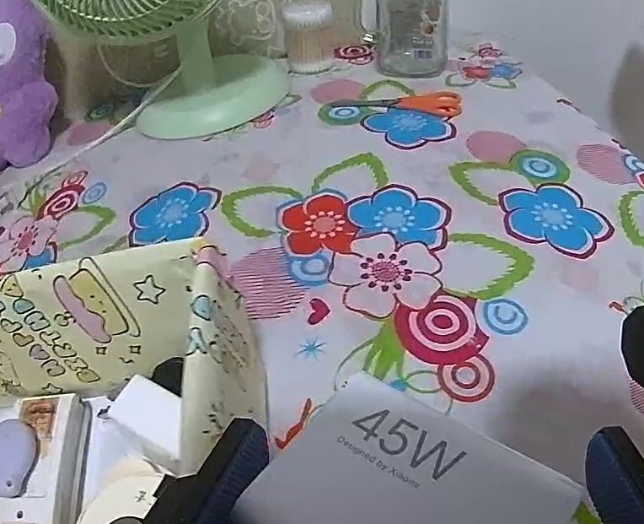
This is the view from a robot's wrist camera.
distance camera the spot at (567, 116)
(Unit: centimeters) 44.8
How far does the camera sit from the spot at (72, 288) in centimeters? 21.6
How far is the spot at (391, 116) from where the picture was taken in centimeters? 46.8
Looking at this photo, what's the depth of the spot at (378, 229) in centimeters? 35.1
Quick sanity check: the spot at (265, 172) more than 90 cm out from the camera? Nope.
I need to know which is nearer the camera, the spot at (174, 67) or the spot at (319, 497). spot at (319, 497)
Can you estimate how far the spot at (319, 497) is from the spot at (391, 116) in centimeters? 42.3
